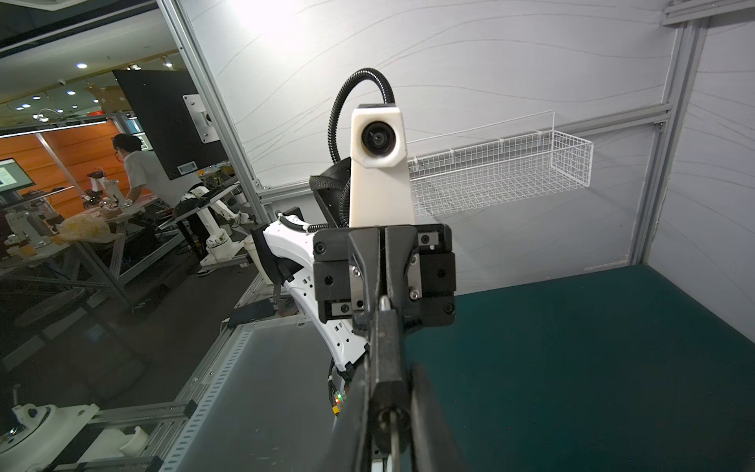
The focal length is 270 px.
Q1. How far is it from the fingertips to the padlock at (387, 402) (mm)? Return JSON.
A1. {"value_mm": 23}

